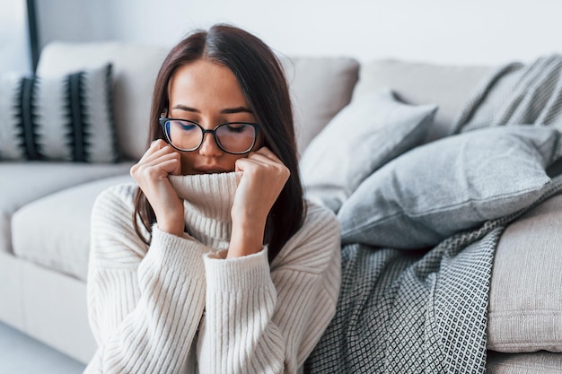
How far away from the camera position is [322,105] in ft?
6.48

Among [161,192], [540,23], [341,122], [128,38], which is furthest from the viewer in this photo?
[128,38]

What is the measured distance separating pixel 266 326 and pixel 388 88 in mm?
1019

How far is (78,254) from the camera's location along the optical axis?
1674 millimetres

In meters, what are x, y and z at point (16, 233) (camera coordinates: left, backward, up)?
(0.79, -1.83, -0.14)

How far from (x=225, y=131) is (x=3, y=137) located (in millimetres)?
1540

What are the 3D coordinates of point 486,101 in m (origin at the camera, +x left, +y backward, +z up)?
(-0.54, -1.61, 0.22)

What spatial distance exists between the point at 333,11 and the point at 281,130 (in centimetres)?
158

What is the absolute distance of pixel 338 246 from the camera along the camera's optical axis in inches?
47.1

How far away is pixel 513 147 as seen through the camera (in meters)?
1.27

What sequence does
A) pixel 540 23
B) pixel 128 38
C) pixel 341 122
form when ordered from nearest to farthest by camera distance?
pixel 341 122 → pixel 540 23 → pixel 128 38

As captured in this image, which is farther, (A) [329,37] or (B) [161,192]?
(A) [329,37]

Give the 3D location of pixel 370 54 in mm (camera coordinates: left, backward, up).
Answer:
(-357, -2449, 531)

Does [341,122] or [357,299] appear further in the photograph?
[341,122]

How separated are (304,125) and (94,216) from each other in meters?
0.97

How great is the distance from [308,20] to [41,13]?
5.36 ft

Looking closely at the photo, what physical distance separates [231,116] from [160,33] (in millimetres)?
2310

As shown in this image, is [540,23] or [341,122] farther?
[540,23]

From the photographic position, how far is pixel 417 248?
4.62ft

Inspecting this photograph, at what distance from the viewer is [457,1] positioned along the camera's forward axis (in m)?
2.19

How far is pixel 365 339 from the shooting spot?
1.14 metres

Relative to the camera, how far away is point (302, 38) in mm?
2623

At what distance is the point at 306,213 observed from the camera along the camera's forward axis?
118cm
